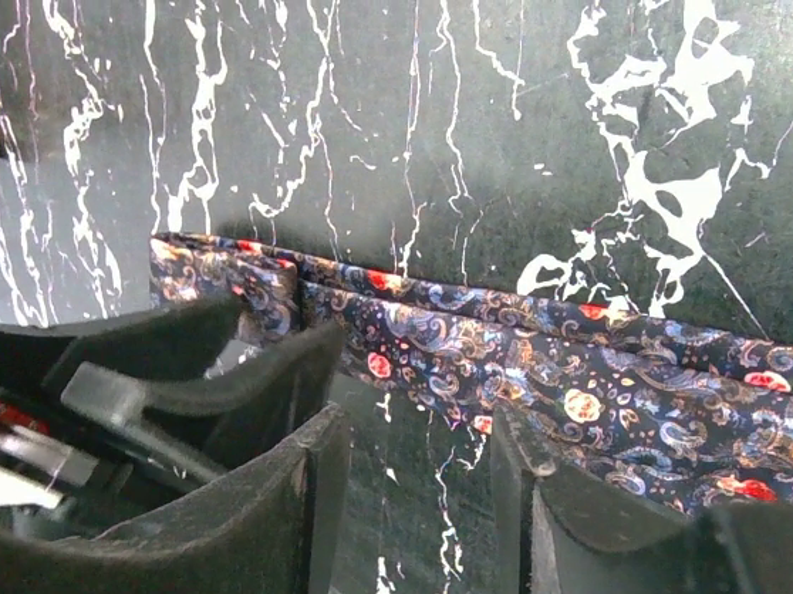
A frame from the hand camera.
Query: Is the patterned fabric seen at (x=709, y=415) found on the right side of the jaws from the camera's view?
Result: Yes.
